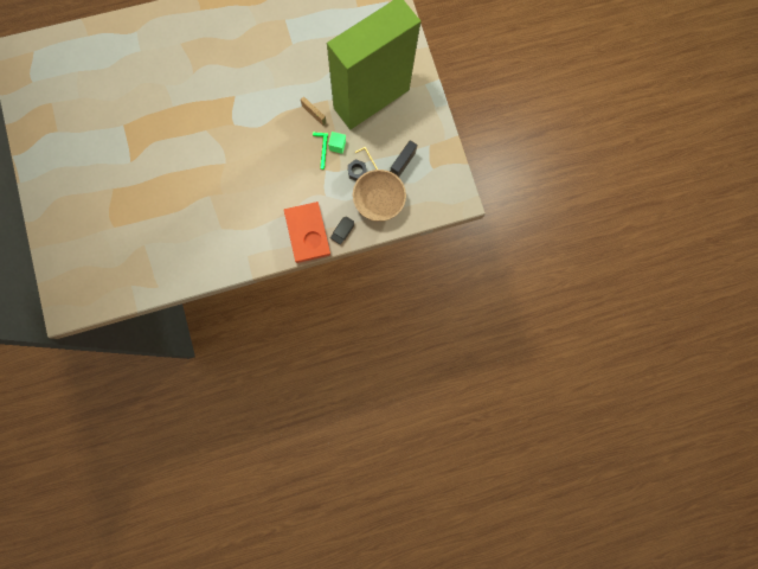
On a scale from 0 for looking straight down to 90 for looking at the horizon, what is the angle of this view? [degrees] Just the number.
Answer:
10
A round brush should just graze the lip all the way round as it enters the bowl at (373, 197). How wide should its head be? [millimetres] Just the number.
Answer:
86
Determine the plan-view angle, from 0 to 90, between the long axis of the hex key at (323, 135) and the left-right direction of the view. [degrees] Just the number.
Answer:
86
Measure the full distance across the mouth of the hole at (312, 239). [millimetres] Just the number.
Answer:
31
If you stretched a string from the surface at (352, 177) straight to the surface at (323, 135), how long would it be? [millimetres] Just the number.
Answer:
95
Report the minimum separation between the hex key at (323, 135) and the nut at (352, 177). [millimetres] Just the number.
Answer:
40
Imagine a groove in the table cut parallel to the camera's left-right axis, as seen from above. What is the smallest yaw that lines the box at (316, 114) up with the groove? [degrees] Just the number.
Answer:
44
